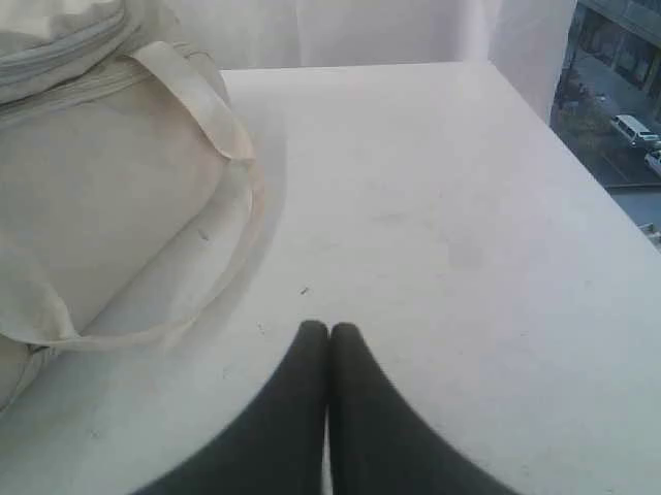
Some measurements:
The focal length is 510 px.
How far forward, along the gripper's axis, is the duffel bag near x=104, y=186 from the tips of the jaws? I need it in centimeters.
Approximately 22.5 centimeters.
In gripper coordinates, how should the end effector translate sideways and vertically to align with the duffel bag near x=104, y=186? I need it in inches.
Shift 5.7 inches left and 0.8 inches down.
